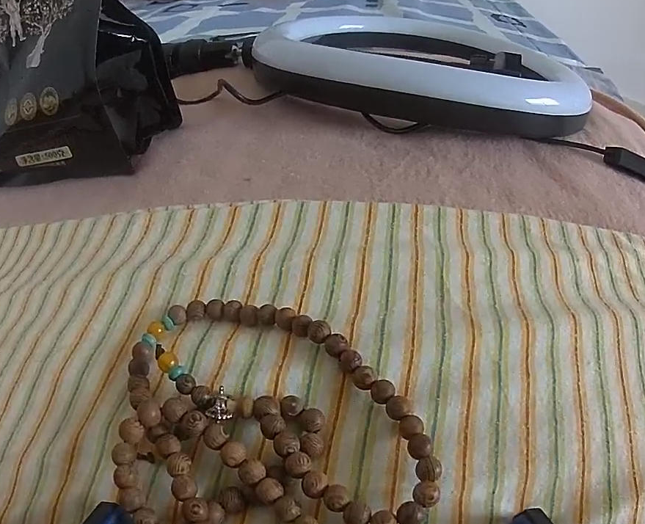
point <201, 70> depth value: 348 mm.
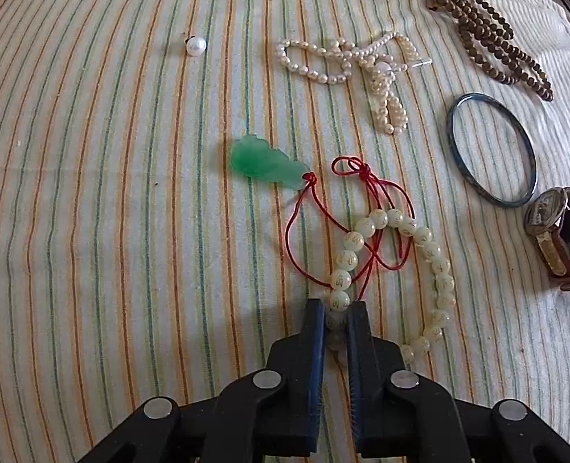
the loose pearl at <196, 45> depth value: 135 mm.
